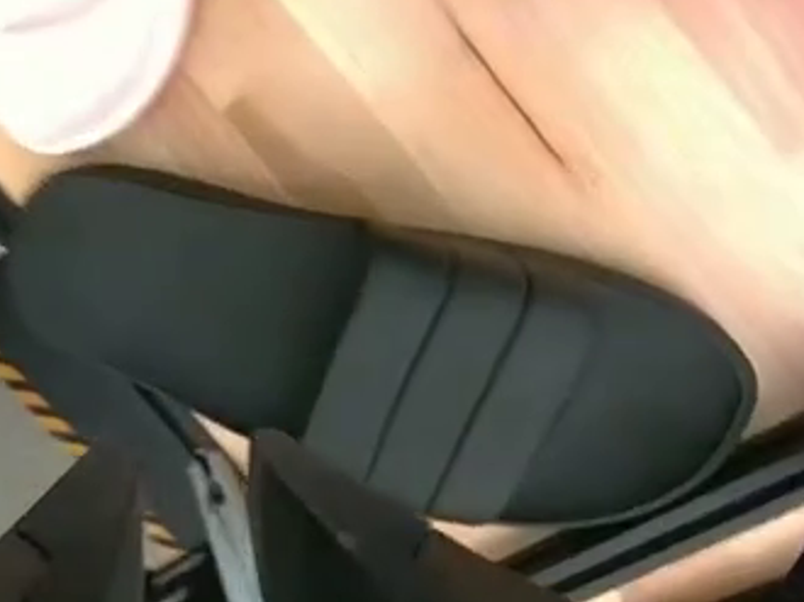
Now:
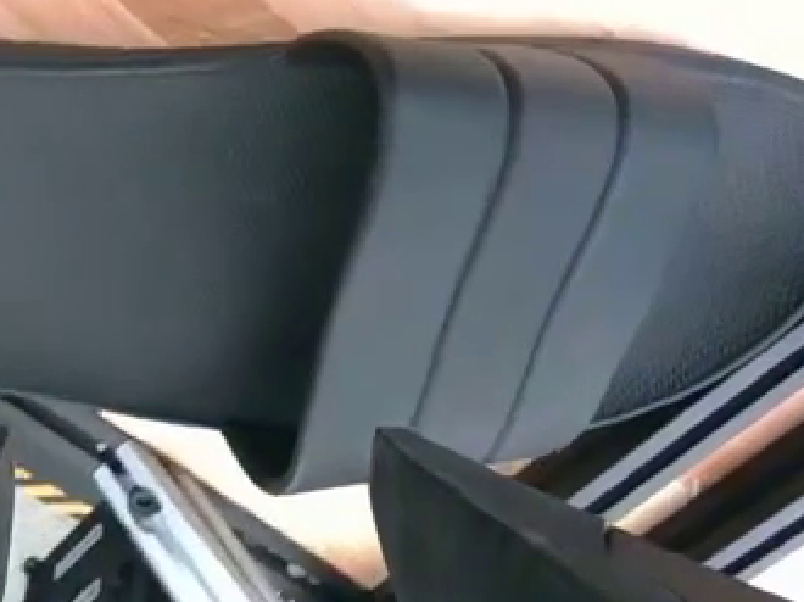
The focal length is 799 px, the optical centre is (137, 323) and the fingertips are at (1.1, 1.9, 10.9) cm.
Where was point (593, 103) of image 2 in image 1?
[506, 290]
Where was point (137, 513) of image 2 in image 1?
[210, 501]
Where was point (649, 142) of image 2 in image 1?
[545, 323]
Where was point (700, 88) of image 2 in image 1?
[599, 300]
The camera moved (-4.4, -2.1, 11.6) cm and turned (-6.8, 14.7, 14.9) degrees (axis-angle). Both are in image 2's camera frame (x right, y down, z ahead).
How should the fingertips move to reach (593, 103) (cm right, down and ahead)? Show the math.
In image 1: (506, 290)
Lens distortion: small
Corrected for the turn = (506, 290) rotated by (6.8, -14.7, -14.9) degrees = (254, 138)
Disparity in x = 254 - 593 = -339 px
Pixels from centre = 254 - 137 = 117 px
Depth = (focal length × move right - pixels from centre × move ahead) / disparity = (799 × (-4.4) - 117 × 11.6) / (-339) = (-3515.6 - 1357.2) / (-339) = -4872.8 / (-339) = 14.4 cm
Right of the camera = (x - centre x) × depth / focal length = (593 - 137) × 14.4 / 799 = 8.2 cm
Down from the camera = (y - centre y) × depth / focal length = (103 - 323) × 14.4 / 799 = -4.0 cm
Offset = (right, down, depth) - fingertips = (8.2, -4.0, 14.4) - (1.1, 1.9, 10.9) = (7.1, -5.9, 3.5) cm
Between the fingers? no
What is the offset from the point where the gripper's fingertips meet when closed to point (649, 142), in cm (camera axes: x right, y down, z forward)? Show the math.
In image 1: (545, 323)
Lens distortion: small
Corrected for the turn = (545, 323) rotated by (6.8, -14.7, -14.9) degrees = (293, 160)
Disparity in x = 293 - 649 = -356 px
Pixels from centre = 293 - 137 = 156 px
Depth = (focal length × move right - pixels from centre × move ahead) / disparity = (799 × (-4.4) - 156 × 11.6) / (-356) = (-3515.6 - 1809.6) / (-356) = -5325.2 / (-356) = 15.0 cm
Right of the camera = (x - centre x) × depth / focal length = (649 - 137) × 15.0 / 799 = 9.6 cm
Down from the camera = (y - centre y) × depth / focal length = (142 - 323) × 15.0 / 799 = -3.4 cm
Offset = (right, down, depth) - fingertips = (9.6, -3.4, 15.0) - (1.1, 1.9, 10.9) = (8.5, -5.3, 4.1) cm
Between the fingers? no
